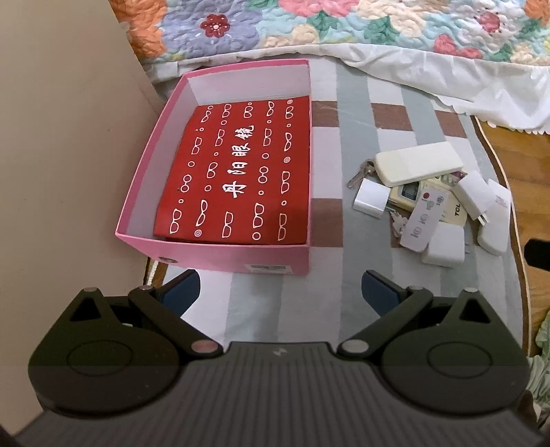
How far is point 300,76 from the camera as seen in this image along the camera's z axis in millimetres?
331

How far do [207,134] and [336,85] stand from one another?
0.867 feet

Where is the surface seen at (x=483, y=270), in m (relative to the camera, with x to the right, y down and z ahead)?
(0.282, 0.073, 0.262)

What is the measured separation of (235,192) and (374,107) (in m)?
0.297

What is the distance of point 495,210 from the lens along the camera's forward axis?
27.7 centimetres

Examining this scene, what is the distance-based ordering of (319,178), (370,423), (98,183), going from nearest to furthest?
(370,423) < (98,183) < (319,178)

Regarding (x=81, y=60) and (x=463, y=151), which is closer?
(x=81, y=60)

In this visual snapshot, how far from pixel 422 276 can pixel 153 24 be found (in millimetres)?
542

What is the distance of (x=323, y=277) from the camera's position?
28.4 centimetres

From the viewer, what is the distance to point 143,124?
0.331 metres

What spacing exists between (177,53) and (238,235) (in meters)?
0.332

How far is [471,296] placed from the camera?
0.072 metres

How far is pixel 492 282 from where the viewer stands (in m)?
0.253

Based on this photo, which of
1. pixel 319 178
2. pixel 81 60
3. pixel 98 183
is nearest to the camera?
pixel 81 60

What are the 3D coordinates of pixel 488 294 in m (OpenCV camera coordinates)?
(0.286, 0.105, 0.247)

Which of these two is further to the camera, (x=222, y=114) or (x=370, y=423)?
(x=222, y=114)

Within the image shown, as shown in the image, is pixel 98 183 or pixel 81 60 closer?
pixel 81 60

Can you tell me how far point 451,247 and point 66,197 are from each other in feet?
1.464

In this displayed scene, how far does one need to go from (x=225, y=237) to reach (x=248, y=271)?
0.046 metres

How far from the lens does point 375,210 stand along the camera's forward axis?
30.2 cm

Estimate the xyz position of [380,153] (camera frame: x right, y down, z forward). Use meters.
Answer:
(0.143, -0.086, 0.327)

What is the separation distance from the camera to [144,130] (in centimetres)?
33.6

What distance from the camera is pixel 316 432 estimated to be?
0.117ft
